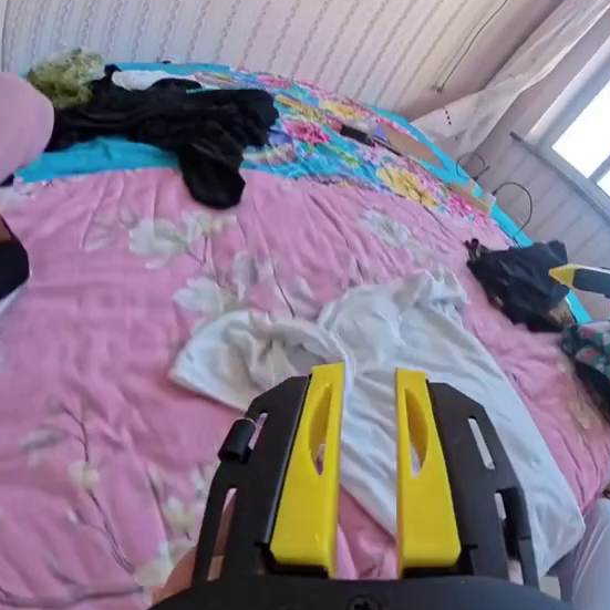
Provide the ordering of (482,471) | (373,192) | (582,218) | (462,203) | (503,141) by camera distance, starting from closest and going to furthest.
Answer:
1. (482,471)
2. (373,192)
3. (462,203)
4. (582,218)
5. (503,141)

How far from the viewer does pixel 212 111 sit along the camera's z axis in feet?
1.886

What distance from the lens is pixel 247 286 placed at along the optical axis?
14.69 inches

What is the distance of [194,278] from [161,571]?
28.5cm

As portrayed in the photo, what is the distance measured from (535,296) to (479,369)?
1.012 feet

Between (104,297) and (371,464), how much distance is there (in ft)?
1.029

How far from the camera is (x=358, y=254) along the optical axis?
483 millimetres

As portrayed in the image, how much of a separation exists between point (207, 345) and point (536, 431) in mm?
453

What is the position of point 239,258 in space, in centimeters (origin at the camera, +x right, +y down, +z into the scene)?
(-8.3, -5.9, 39.8)

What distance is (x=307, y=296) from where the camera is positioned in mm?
393

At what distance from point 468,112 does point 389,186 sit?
4.068 ft

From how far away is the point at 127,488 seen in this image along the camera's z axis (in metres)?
0.188

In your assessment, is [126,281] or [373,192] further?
[373,192]

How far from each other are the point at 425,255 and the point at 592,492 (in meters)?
0.548

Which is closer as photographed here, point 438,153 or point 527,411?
point 527,411

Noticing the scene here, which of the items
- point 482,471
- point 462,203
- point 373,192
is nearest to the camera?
point 482,471

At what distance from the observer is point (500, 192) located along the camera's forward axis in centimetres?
152.9

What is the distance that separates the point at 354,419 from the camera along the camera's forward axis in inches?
11.46

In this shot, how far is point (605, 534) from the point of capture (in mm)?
260

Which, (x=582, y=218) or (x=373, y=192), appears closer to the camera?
(x=373, y=192)

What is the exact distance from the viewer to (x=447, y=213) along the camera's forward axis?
2.626 feet

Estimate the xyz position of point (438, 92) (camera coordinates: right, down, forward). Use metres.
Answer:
(0.663, -1.243, 1.462)

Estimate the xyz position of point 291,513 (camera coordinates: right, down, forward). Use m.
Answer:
(-0.005, 0.047, 0.062)
